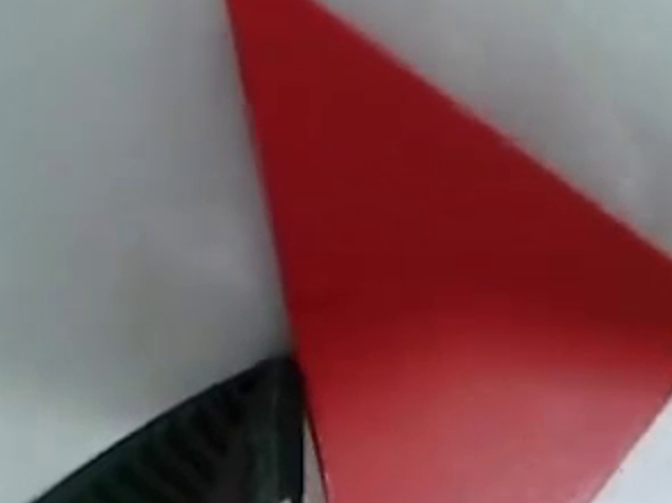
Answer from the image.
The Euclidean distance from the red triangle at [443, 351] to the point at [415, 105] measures 2.8 cm.
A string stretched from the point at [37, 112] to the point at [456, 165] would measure 4.4 cm.
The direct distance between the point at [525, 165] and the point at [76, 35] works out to 4.9 cm.
